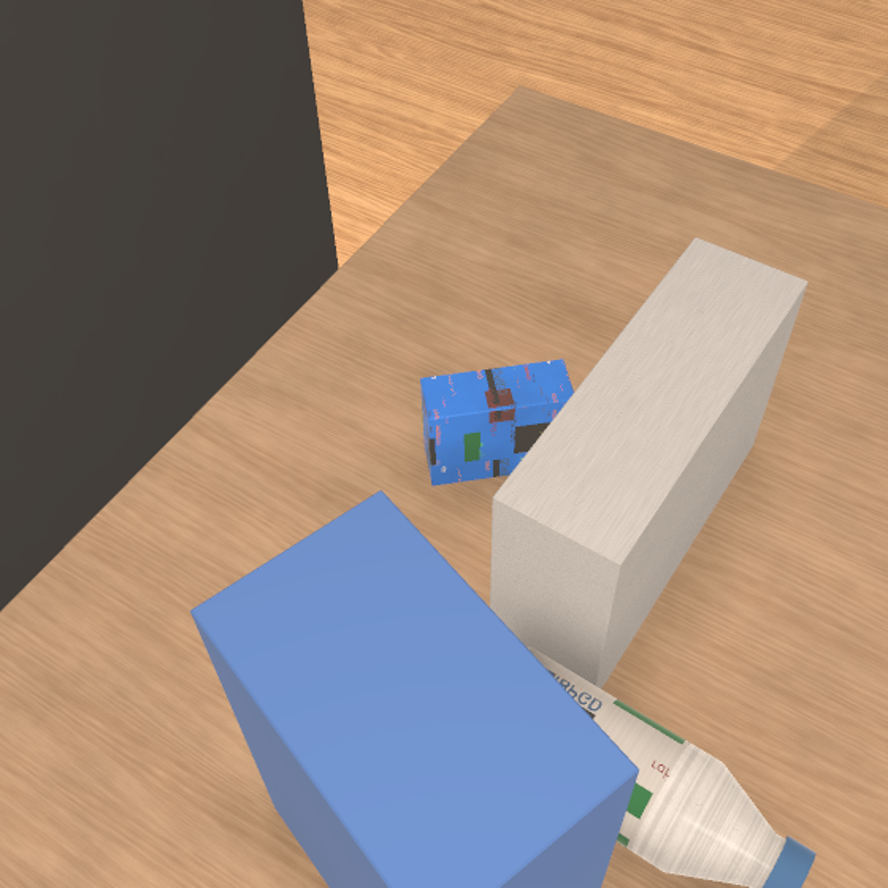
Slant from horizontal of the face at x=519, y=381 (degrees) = 0
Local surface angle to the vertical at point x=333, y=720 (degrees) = 90
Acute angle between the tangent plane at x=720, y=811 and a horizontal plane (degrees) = 24
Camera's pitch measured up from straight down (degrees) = 38
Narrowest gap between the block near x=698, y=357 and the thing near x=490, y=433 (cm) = 2.3
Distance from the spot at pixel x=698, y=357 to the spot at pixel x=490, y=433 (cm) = 13.8
